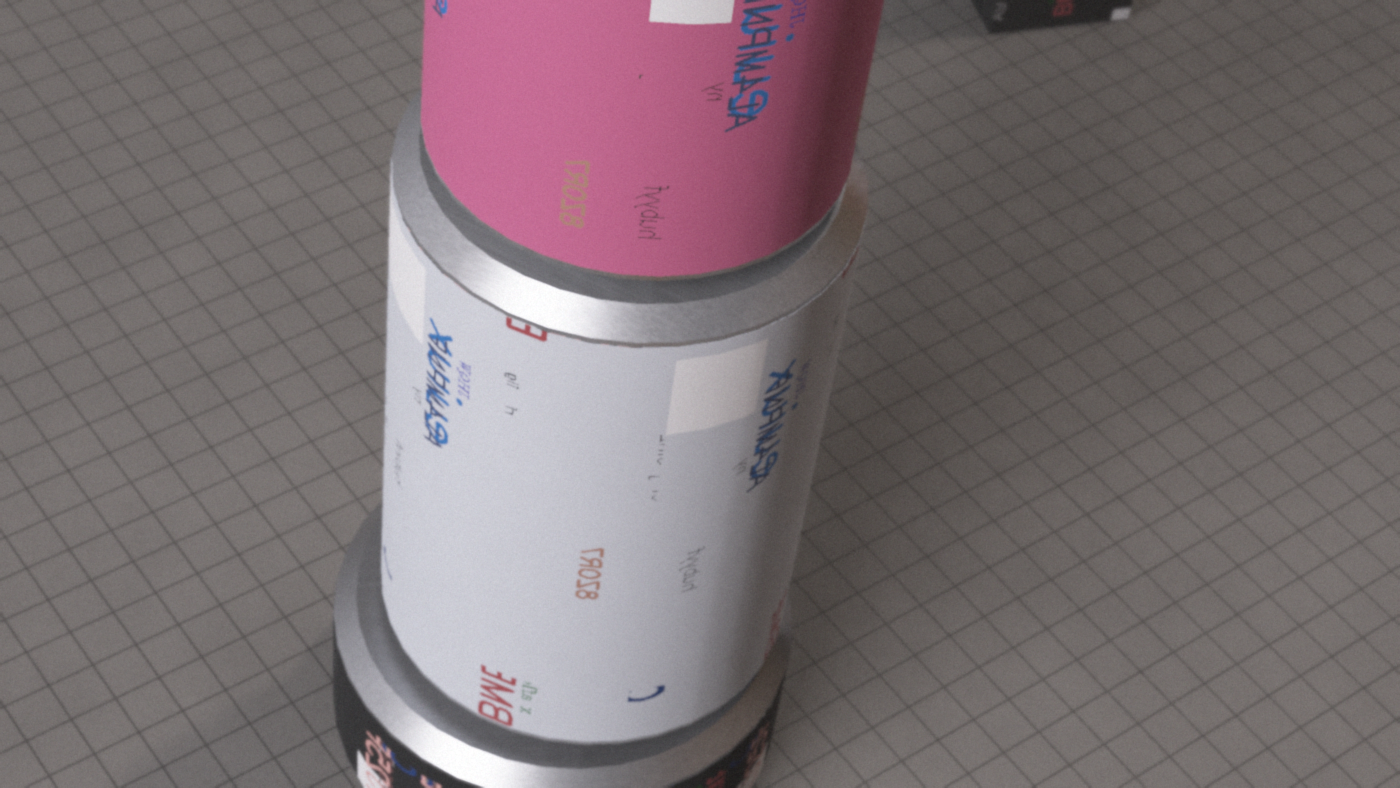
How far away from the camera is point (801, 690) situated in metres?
0.52

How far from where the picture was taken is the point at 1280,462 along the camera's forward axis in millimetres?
572

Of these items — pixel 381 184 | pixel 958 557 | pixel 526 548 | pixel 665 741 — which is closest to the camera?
pixel 526 548

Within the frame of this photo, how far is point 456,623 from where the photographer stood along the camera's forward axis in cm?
44.2

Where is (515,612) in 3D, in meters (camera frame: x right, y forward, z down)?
(-0.030, 0.432, 0.036)

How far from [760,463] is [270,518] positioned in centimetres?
15.3

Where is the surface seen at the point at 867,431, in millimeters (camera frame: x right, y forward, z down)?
(36, 565, 8)

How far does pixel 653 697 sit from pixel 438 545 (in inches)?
1.86

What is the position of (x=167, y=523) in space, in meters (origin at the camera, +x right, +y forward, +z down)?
(-0.107, 0.528, 0.026)

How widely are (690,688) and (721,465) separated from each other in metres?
0.06

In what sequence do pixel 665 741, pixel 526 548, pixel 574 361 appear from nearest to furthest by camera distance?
pixel 574 361 → pixel 526 548 → pixel 665 741

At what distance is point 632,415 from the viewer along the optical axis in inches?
15.45

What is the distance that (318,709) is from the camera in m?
0.50

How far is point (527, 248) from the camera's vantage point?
379 mm

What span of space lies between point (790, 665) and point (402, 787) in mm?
88

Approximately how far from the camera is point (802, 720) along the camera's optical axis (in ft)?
1.68

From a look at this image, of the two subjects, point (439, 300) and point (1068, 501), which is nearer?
point (439, 300)

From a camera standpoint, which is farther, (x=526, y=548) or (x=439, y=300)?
(x=526, y=548)

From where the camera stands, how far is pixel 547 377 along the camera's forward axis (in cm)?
38.8

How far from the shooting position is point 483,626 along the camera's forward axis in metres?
0.44

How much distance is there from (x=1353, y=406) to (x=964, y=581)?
108 mm

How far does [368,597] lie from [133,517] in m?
0.07
